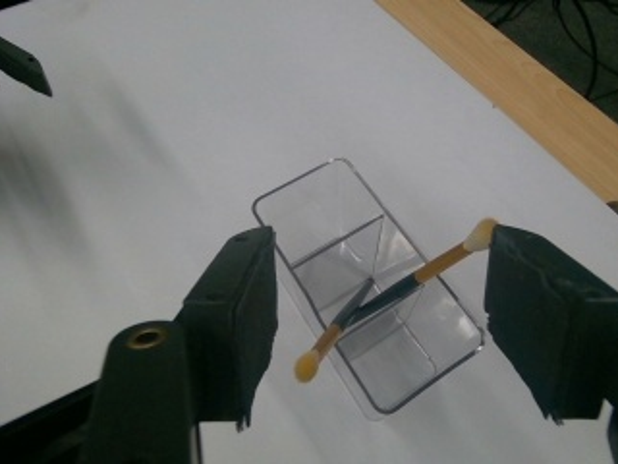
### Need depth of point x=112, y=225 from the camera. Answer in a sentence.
I'd say 347mm.

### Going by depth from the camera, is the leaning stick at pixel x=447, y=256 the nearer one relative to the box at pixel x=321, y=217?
Yes

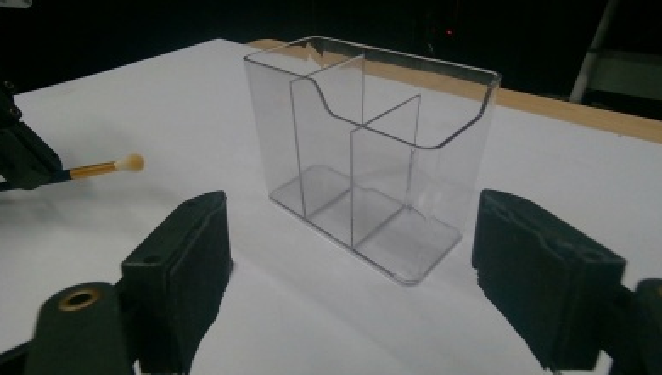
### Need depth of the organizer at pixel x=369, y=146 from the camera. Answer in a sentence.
I'd say 168mm.

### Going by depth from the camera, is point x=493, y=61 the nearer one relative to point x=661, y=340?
No

